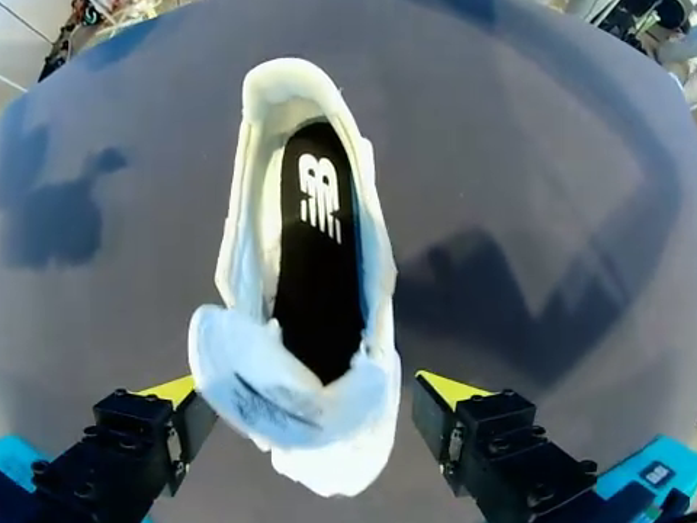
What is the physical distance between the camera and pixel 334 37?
244mm

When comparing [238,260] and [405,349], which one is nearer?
[238,260]

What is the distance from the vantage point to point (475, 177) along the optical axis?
23.8 cm

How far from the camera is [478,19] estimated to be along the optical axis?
9.68 inches

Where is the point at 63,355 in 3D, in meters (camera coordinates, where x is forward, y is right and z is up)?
(0.232, -0.332, -0.114)

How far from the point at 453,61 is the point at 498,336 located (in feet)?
0.843

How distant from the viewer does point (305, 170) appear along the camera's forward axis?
0.194 meters

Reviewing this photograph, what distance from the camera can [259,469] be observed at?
228 mm

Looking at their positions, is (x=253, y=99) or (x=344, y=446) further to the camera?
(x=344, y=446)

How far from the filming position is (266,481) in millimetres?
228

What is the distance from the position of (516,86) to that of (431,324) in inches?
9.84

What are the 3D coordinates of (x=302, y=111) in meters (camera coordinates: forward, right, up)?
(0.156, -0.024, 0.084)

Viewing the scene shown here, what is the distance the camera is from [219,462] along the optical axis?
0.228 metres

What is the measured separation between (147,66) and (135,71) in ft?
0.058

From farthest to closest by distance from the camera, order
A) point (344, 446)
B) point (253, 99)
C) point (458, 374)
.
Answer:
point (458, 374), point (344, 446), point (253, 99)

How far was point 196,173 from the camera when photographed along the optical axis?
238 millimetres

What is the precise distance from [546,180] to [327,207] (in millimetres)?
210

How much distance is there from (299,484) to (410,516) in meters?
0.119

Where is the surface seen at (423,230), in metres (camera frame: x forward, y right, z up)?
(0.236, 0.059, 0.024)

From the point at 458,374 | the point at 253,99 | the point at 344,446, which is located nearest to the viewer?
the point at 253,99

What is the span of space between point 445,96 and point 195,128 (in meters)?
0.232

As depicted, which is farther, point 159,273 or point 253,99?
point 159,273

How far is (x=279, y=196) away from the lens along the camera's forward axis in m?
0.199
